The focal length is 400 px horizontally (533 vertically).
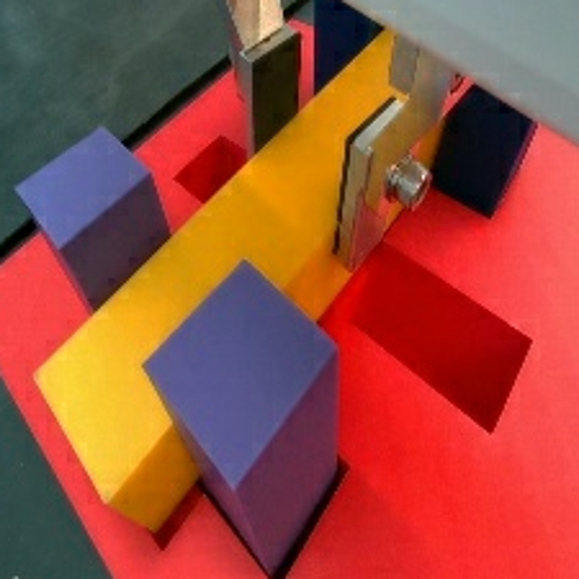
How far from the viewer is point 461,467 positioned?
12.4cm

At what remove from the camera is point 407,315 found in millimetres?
182

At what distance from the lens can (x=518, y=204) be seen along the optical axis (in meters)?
0.174

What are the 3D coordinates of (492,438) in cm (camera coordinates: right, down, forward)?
(6.4, 3.5, 12.7)

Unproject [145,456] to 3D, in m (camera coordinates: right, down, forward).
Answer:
(-0.034, 0.030, 0.096)

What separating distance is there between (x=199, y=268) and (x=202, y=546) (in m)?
0.062

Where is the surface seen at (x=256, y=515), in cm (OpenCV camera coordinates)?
(-0.7, 3.6, 8.5)

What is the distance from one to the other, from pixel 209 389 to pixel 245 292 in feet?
0.063

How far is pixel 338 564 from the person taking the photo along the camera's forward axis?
0.114 meters

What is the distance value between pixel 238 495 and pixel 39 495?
0.537 ft

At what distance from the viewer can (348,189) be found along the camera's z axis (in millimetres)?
115

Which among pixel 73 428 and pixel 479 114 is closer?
pixel 73 428

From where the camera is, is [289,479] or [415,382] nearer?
[289,479]

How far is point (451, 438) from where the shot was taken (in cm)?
12.9

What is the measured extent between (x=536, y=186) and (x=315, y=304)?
114mm

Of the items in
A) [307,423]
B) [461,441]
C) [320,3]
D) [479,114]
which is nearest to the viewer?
[307,423]

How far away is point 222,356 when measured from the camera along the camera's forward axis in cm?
8.4

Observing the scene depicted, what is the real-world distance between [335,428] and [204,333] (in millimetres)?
38

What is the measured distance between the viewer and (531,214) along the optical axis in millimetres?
170

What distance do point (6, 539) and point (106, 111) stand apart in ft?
0.736

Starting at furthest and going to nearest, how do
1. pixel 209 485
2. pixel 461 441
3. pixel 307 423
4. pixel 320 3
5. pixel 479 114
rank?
pixel 320 3 > pixel 479 114 > pixel 461 441 > pixel 209 485 > pixel 307 423

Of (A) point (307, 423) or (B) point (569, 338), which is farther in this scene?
(B) point (569, 338)

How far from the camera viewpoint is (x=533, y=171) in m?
0.183
